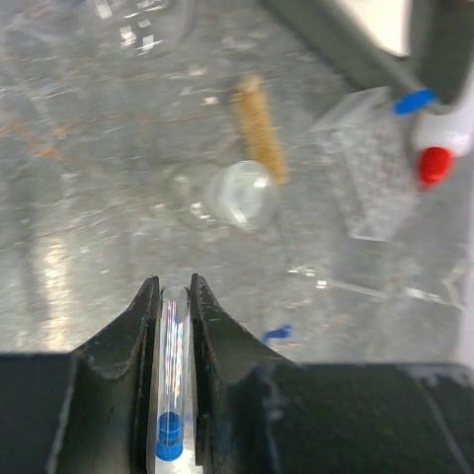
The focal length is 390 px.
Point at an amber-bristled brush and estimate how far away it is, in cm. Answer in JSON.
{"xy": [250, 101], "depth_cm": 29.7}
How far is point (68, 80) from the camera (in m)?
0.244
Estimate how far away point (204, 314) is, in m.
0.104
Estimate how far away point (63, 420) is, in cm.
3.5
